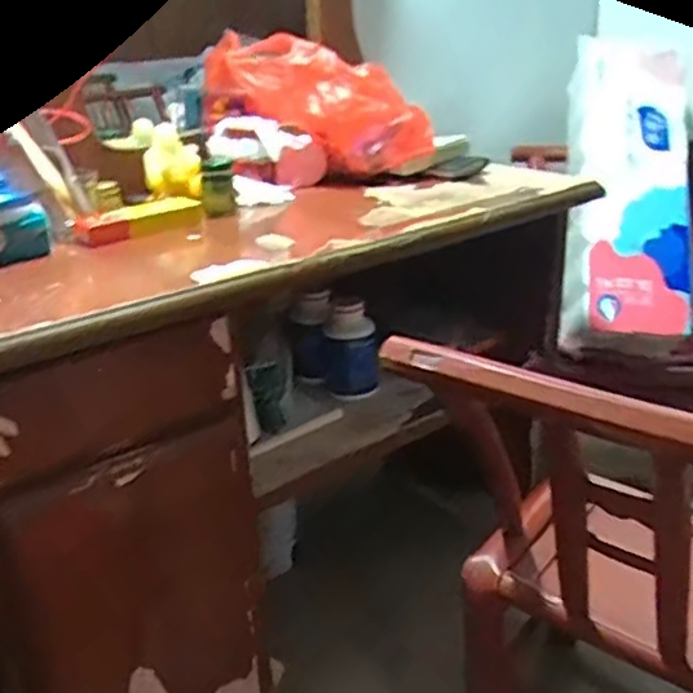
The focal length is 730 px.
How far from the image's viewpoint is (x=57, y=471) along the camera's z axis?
2.139 feet

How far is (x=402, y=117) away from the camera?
3.284 feet

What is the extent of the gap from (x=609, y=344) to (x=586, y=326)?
6.5 cm

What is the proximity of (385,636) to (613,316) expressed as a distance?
67.3 cm

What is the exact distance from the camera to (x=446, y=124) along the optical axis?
1.67 metres

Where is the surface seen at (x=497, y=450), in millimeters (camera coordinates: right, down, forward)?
(163, 113, 793)

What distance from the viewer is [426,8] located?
1.54 m

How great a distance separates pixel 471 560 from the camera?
34.49 inches

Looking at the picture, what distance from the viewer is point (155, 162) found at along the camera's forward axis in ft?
3.16

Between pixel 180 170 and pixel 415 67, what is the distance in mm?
884

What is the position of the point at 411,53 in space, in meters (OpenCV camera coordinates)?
(0.146, -0.653, 1.634)

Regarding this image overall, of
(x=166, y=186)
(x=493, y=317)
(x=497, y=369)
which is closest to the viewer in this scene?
(x=497, y=369)

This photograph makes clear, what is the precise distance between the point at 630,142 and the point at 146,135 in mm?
729

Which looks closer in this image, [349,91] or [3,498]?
[3,498]

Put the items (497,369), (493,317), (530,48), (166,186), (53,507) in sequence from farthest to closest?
1. (530,48)
2. (493,317)
3. (166,186)
4. (53,507)
5. (497,369)

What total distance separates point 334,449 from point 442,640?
461 mm

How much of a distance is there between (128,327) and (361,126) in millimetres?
476

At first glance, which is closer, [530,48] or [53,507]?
[53,507]

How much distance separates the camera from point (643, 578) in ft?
2.21

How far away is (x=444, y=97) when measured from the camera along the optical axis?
1621 mm

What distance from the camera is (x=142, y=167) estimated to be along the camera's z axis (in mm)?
977

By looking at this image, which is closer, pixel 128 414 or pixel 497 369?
pixel 497 369

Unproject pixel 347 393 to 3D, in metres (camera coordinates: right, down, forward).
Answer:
(0.001, 0.065, 1.011)
